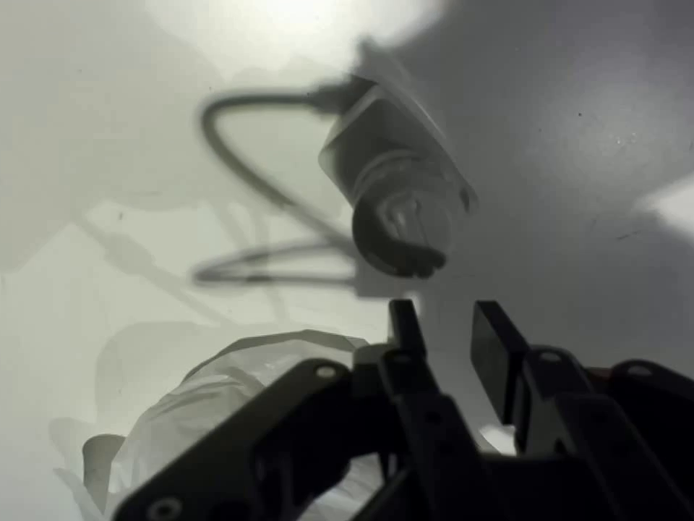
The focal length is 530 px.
What distance separates the point at [239, 497] from the camera? Measure in cm. Answer in JSON.
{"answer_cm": 8.5}
Is the point at [126, 230] less than 48 cm away from where the picture was taken? Answer in JSON.
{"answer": true}
Say the depth of the point at [311, 86]. Measure in cm. Answer in JSON.
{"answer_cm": 24.1}
depth of the point at [644, 129]
Measure in cm. Answer in JSON.
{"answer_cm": 24.2}
If you stretched a string from the point at [239, 497] straight to the point at [126, 230], how long would it be? Measure in cm. Answer in JSON.
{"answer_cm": 22.1}
The point at [535, 452] or the point at [210, 127]: which one is nearer the camera? Answer in JSON.
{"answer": "point at [535, 452]"}
Could you estimate how far the point at [202, 284] is from the camera? Measure in cm. Answer in JSON.
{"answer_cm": 28.7}
need distance the point at [311, 86] to the point at [210, 127]
Measure in cm. Answer in JSON.
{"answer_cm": 5.2}
